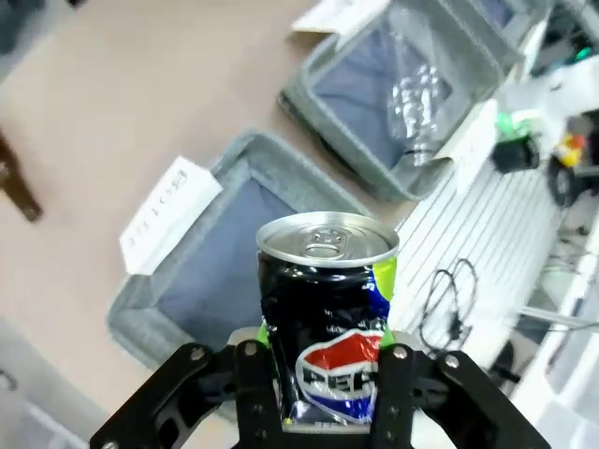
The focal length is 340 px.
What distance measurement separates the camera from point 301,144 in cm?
46.9

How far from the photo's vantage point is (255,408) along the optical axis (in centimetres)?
8.8

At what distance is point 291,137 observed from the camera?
0.46m

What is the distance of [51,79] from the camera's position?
0.36 m

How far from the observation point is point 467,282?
58.5 cm

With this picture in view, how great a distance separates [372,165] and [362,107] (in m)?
0.12

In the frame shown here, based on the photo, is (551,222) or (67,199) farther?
(551,222)

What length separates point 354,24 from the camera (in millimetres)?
408

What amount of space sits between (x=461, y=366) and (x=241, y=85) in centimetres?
45.7

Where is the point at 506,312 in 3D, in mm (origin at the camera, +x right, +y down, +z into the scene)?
(427, 153, 623)

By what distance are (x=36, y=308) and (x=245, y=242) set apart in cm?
31.5

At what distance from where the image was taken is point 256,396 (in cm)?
9.2

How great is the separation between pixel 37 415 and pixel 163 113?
485 millimetres

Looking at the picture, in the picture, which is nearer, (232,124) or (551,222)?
(232,124)

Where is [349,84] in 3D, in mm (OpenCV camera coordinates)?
(63, -230, 457)

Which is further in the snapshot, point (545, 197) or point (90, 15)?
point (545, 197)

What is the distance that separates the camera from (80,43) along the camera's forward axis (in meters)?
0.37

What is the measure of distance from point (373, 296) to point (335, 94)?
1.362 ft

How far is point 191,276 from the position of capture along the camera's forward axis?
0.42m

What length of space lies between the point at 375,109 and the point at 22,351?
637 mm

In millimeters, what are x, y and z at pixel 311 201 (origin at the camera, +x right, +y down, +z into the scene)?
(6, -52, 437)
